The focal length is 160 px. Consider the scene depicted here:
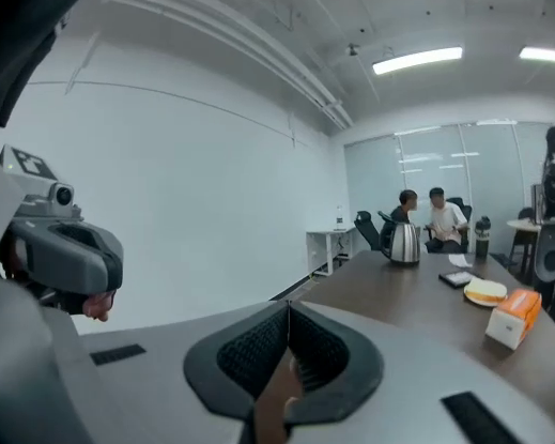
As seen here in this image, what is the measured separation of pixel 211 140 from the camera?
4.473ft

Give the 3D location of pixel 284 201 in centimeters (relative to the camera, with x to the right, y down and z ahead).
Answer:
(9.4, -26.2, 206.9)

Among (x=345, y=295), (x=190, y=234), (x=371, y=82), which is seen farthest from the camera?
(x=371, y=82)

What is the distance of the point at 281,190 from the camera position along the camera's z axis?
2028mm

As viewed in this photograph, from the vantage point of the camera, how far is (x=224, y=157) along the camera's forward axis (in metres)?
1.464

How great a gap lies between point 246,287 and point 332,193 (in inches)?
92.80

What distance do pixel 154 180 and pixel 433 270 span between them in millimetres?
1770

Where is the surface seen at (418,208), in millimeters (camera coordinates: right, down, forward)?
(2413, -247, 2198)

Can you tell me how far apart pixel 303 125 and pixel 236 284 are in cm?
251.1

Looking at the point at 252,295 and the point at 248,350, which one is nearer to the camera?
the point at 248,350

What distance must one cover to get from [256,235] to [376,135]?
287.4 centimetres

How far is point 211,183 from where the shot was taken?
138.1cm

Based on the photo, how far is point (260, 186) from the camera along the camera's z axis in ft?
5.846

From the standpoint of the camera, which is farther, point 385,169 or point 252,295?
point 385,169

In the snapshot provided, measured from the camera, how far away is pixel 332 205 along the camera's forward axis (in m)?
3.011

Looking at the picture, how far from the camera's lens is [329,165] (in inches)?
119.62

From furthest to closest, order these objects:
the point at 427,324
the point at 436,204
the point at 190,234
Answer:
the point at 436,204 > the point at 190,234 > the point at 427,324

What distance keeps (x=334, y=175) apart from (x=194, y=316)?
322.8 cm

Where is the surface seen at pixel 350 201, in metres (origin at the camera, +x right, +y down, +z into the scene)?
(1.464, -0.416, 3.063)

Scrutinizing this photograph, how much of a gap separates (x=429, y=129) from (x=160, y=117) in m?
3.686

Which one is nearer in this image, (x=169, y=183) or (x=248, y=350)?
(x=248, y=350)

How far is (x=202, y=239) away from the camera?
4.328 ft

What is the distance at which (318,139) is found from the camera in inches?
108.49
